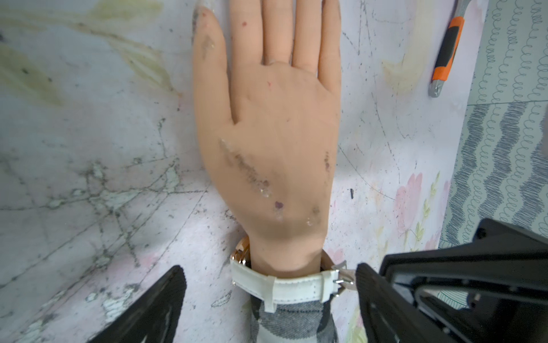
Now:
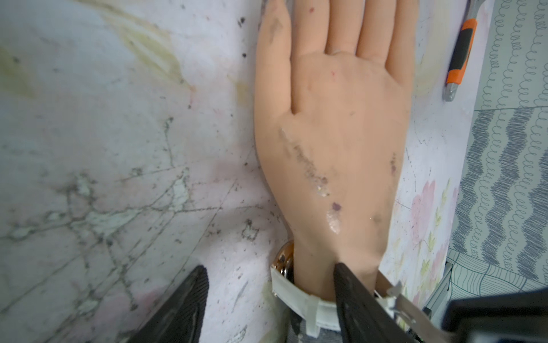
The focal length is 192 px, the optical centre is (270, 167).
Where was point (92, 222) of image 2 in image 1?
[104, 198]
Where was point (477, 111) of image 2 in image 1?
[473, 105]
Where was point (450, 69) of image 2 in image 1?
[436, 66]
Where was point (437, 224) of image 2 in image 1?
[426, 215]
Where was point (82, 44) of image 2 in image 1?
[95, 65]
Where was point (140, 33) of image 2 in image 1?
[138, 53]
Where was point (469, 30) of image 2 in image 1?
[455, 28]
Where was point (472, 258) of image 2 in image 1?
hidden
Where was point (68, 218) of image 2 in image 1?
[87, 194]
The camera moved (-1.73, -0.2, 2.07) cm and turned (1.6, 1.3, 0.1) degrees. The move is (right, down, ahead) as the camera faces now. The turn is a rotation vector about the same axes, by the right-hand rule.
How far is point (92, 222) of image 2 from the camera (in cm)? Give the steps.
In image 1: (104, 198)
Lens distortion: small
Without the rotation = (104, 198) rotated by (-1.6, -1.3, -0.1) degrees = (95, 205)
Parallax in y = 205 - 222 = -17 px
Pixels from centre = 205 - 167 = 38 px
Depth = (focal length * move down - pixels from centre * move ahead) / parallax = (192 * (-0.2) - 38 * 2.07) / (-17) = (-38.4 - 78.66) / (-17) = -117.06 / (-17) = 6.9 cm
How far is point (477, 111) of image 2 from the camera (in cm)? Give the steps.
In image 1: (473, 105)
Lens distortion: small
Without the rotation = (473, 105) rotated by (-1.6, -1.3, -0.1) degrees = (462, 112)
Parallax in x = 462 - 477 = -15 px
Pixels from centre = 462 - 270 = 192 px
Depth = (focal length * move right - pixels from centre * move ahead) / parallax = (192 * (-1.73) - 192 * 2.07) / (-15) = (-332.16 - 397.44) / (-15) = -729.6 / (-15) = 48.6 cm
